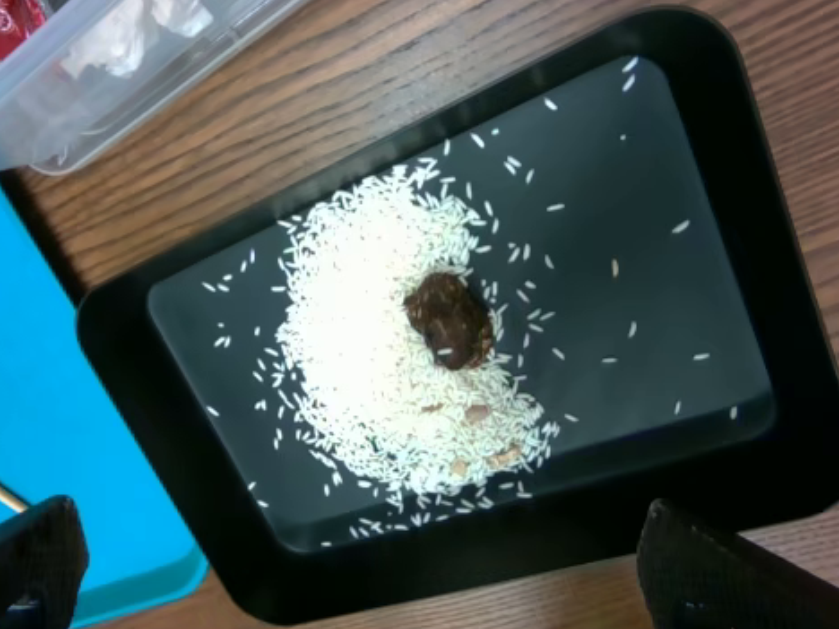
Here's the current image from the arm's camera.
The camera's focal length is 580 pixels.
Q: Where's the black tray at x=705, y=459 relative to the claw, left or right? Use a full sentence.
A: To bring the tool in line with the black tray at x=705, y=459, nudge it right.
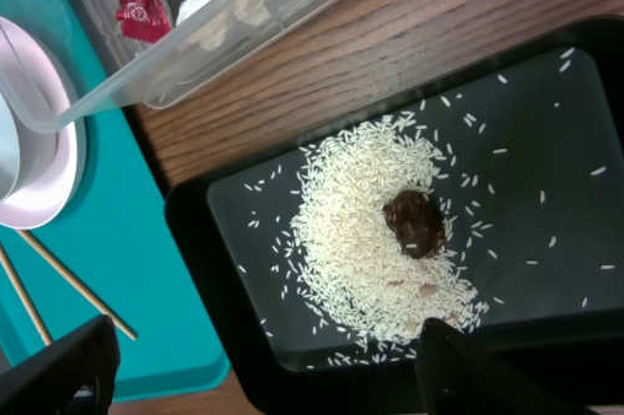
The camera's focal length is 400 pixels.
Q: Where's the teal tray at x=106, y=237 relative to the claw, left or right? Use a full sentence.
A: To bring the tool in line with the teal tray at x=106, y=237, nudge it left.
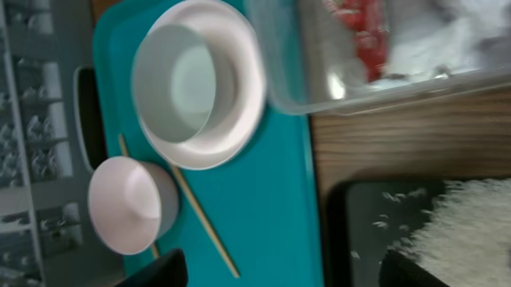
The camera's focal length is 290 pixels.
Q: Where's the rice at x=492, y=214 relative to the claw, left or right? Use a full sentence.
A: To bring the tool in line with the rice at x=492, y=214, nudge it right.
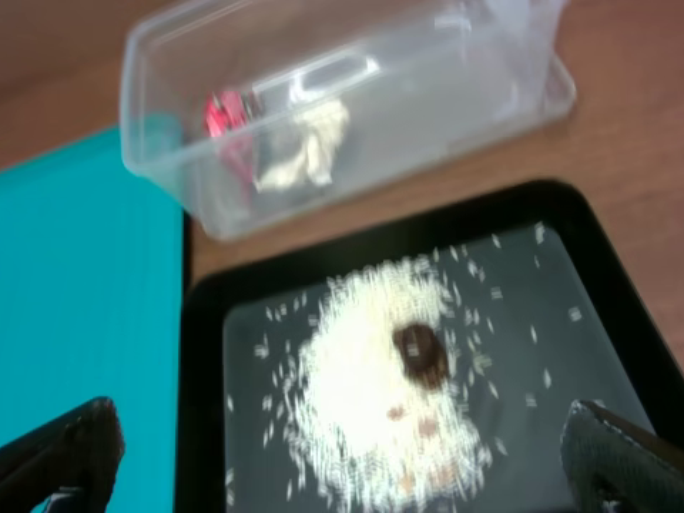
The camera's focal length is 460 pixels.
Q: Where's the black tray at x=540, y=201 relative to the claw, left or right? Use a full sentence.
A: To bring the tool in line with the black tray at x=540, y=201, nudge it right.
